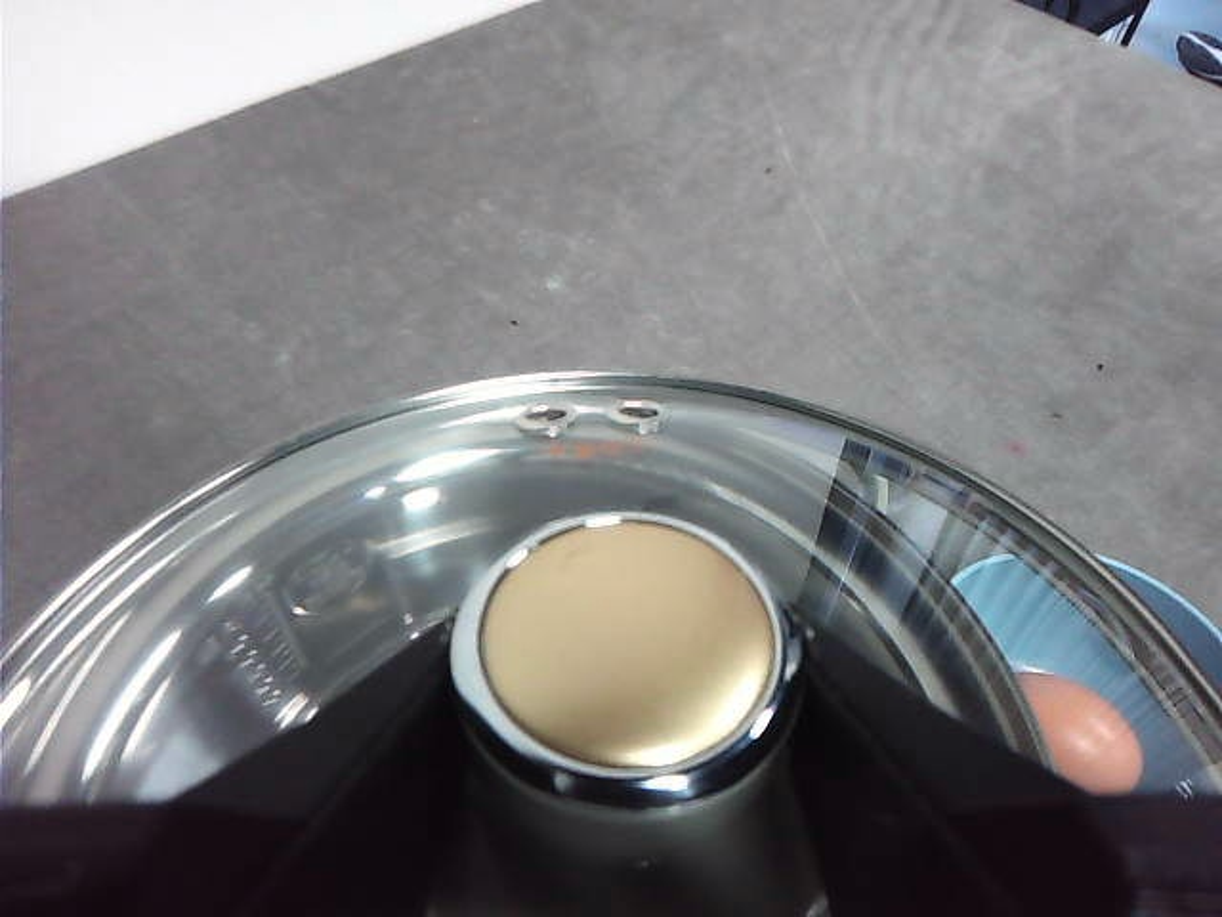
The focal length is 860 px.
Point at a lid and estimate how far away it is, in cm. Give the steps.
Position in the image: (329, 558)
Edge pixels: (66, 589), (1115, 582)
Apparent span = sqrt((1115 - 66)^2 + (589 - 582)^2) = 1049 px
True span: about 19.2 cm
Depth = focal length * true span / apparent span = 860 * 19.2 / 1049 = 15.7 cm
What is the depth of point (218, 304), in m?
0.490
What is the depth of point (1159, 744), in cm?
15.2
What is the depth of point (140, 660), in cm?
15.1
